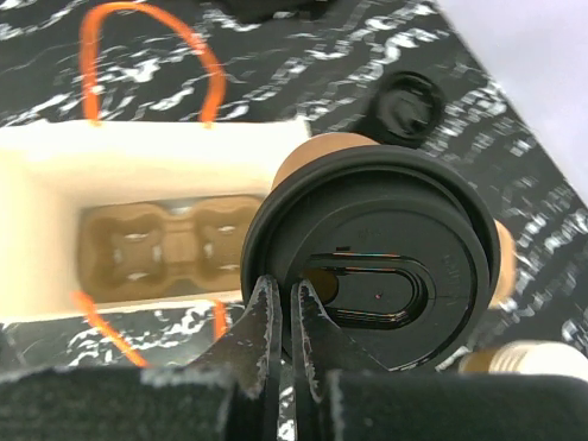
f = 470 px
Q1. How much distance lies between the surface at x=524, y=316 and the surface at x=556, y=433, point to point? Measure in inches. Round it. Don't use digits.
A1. twenty-five inches

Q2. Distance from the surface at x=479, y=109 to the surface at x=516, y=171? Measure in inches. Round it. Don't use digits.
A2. four inches

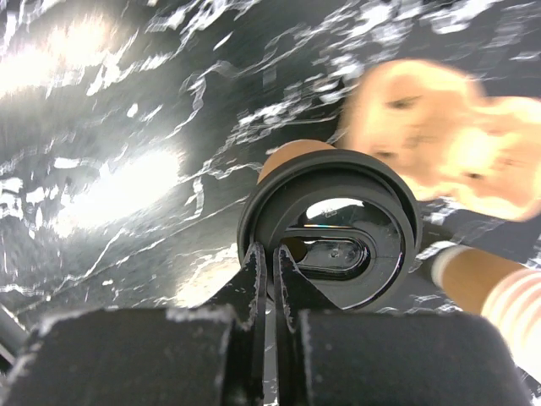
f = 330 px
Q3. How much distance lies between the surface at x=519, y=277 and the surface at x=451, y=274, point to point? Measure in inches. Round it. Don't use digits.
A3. three inches

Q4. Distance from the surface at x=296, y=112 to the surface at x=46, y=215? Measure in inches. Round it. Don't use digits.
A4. nine inches

